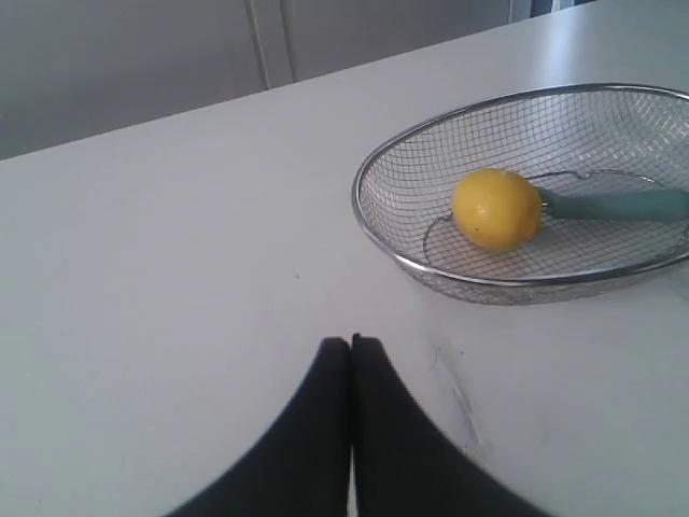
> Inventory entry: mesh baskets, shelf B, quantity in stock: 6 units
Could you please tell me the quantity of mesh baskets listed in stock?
6 units
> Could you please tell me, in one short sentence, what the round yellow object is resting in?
The round yellow object is resting in a wire mesh basket.
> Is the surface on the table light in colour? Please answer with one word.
Yes
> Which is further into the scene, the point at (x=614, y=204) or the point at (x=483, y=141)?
The point at (x=483, y=141)
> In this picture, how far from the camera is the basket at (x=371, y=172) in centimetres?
Around 40.5 cm
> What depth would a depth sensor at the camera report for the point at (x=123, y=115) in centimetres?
Around 85.6 cm
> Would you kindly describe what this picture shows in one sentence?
A metal mesh basket holding a round yellow object and a teal-green item sits on a pale surface, with dark gripper fingers at the bottom edge.
